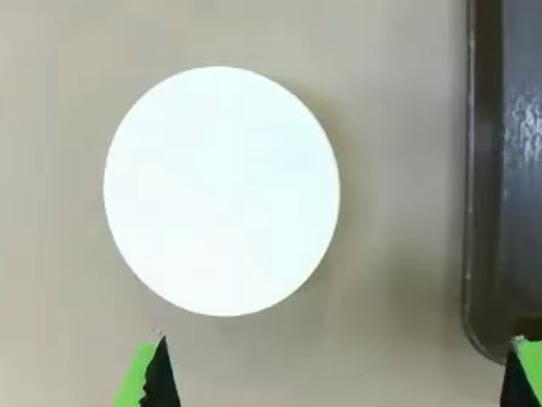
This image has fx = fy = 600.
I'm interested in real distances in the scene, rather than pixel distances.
Prompt: How much is the distance from the spot at pixel (x=193, y=195) to the spot at pixel (x=398, y=195)? Answer in a sentence.
Response: The actual distance between the spot at pixel (x=193, y=195) and the spot at pixel (x=398, y=195) is close to 10.1 centimeters.

Prompt: Who's farther from the camera here, the spot at pixel (x=22, y=353) or the spot at pixel (x=398, y=195)? Answer in a sentence.
Response: Of the spot at pixel (x=22, y=353) and the spot at pixel (x=398, y=195), the more remote from the camera is the spot at pixel (x=22, y=353).

Prompt: quick check: the spot at pixel (x=135, y=53) or the spot at pixel (x=193, y=195) closer to cam? Answer in a sentence.
Response: Comparing the spot at pixel (x=135, y=53) with the spot at pixel (x=193, y=195), the nearer to the camera is the spot at pixel (x=193, y=195).

Prompt: So which is further, the spot at pixel (x=39, y=278) or the spot at pixel (x=230, y=301)? Answer in a sentence.
Response: Of the spot at pixel (x=39, y=278) and the spot at pixel (x=230, y=301), the camera is farther from the spot at pixel (x=39, y=278).

Prompt: What distance is there between the spot at pixel (x=22, y=353) and the spot at pixel (x=135, y=53)? Answer in a sentence.
Response: The spot at pixel (x=22, y=353) and the spot at pixel (x=135, y=53) are 21.0 centimeters apart.

Prompt: Based on this photo, what's the distance between the spot at pixel (x=230, y=301) and the spot at pixel (x=404, y=268)? Answer in a sentence.
Response: The actual distance between the spot at pixel (x=230, y=301) and the spot at pixel (x=404, y=268) is close to 9.1 centimeters.

